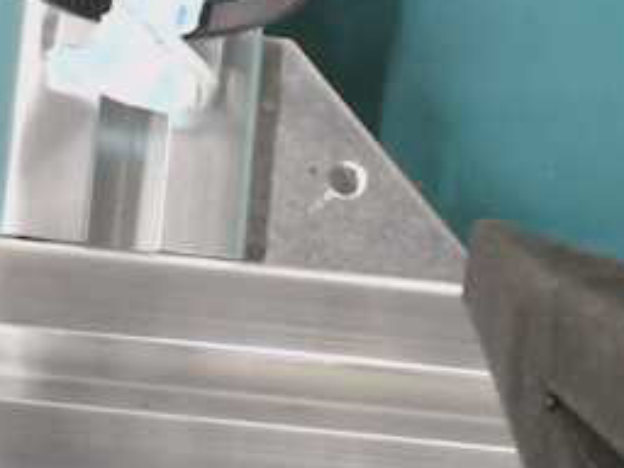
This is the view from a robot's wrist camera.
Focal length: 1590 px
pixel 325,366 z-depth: 7.5 in.
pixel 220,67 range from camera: 7.6 in.
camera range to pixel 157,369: 7.4 in.
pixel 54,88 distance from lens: 7.5 in.
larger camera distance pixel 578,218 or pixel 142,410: Pixel 578,218.
